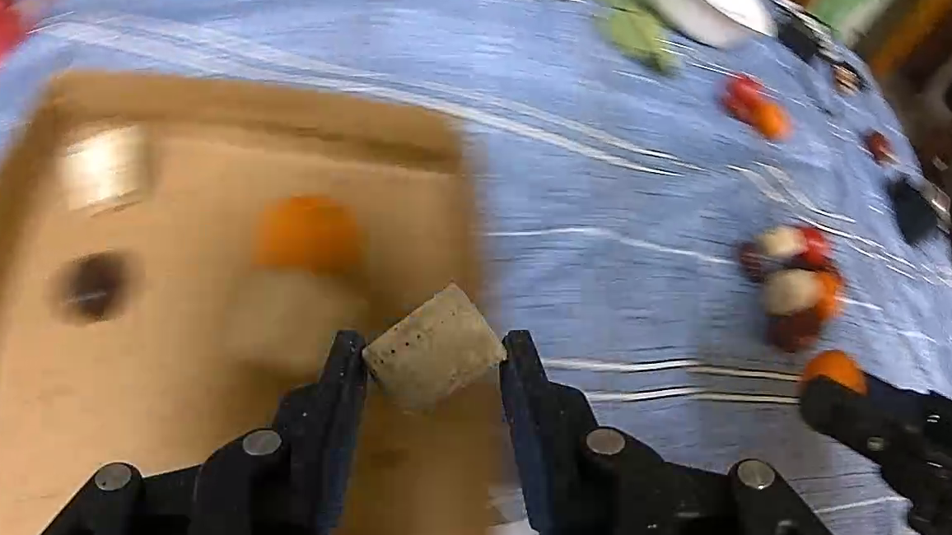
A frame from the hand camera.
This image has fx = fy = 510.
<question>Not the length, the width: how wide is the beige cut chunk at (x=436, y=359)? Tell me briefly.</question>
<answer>Looks like 0.028 meters.</answer>
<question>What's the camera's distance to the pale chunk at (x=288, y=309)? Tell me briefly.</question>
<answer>Somewhere near 0.164 meters.</answer>
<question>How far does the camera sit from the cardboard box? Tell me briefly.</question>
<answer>Somewhere near 0.157 meters.</answer>
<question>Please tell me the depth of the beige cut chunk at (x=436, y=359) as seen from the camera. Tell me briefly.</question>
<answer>Approximately 0.110 meters.</answer>
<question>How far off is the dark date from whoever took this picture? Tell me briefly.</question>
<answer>That's 0.156 meters.</answer>
